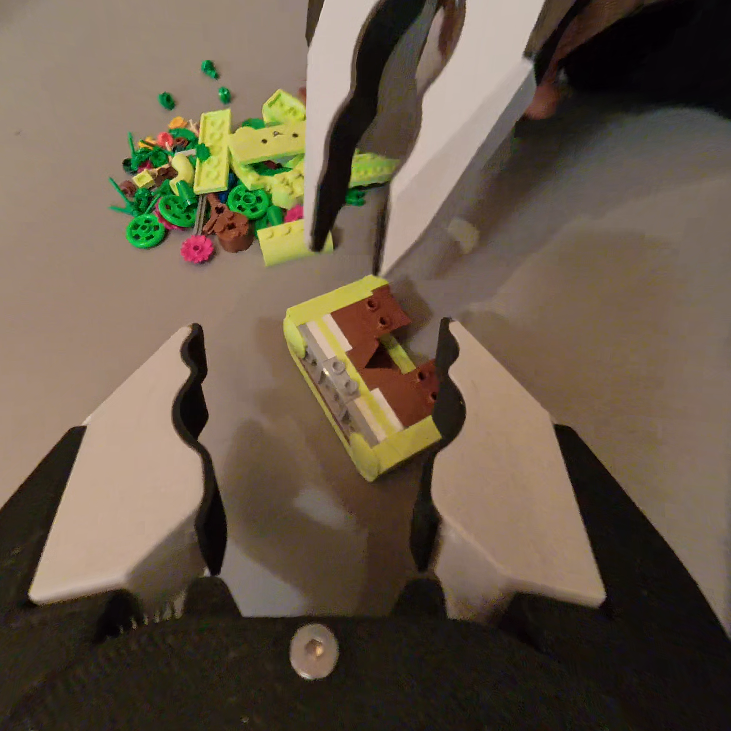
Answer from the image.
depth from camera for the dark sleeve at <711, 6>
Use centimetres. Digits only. 18.5
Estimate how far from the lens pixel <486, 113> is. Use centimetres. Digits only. 11.4
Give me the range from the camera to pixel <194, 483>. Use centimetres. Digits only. 7.3
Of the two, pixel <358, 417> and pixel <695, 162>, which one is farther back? pixel <695, 162>
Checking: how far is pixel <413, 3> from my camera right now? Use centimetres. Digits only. 13.0
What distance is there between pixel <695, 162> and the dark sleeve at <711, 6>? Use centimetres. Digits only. 6.2
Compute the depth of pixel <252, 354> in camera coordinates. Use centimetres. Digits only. 17.3
